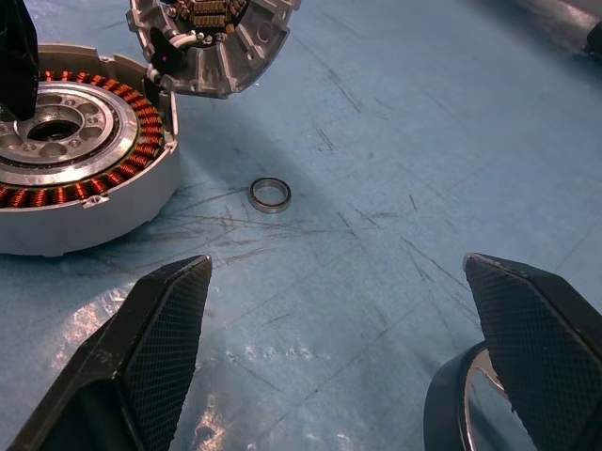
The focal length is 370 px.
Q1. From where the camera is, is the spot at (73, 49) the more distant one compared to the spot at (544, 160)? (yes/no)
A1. No.

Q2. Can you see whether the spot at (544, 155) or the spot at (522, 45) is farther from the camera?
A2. The spot at (522, 45).

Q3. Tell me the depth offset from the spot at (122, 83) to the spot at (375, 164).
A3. 40mm.

